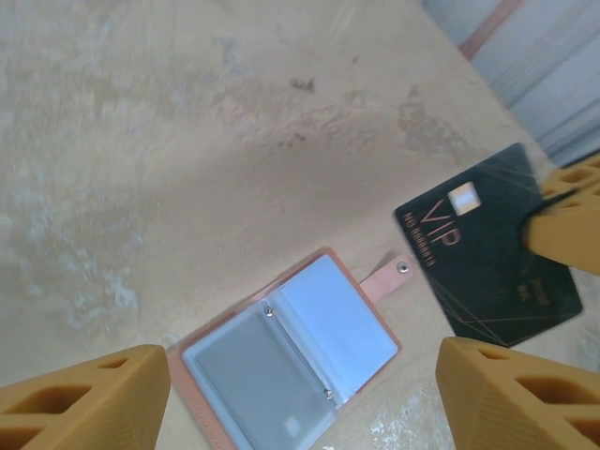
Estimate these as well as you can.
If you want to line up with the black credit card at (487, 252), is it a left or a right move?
Right
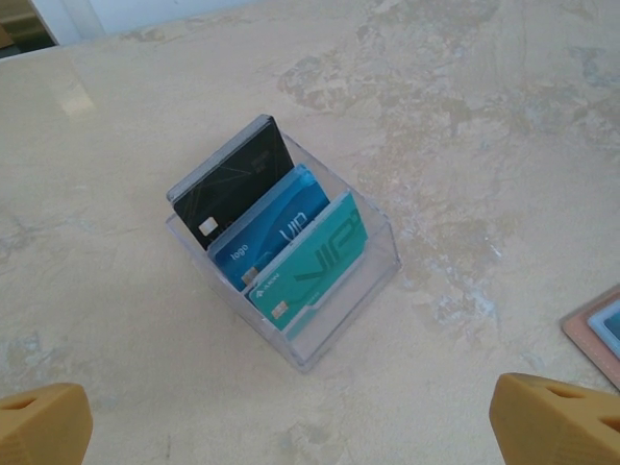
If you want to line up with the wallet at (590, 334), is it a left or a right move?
Right
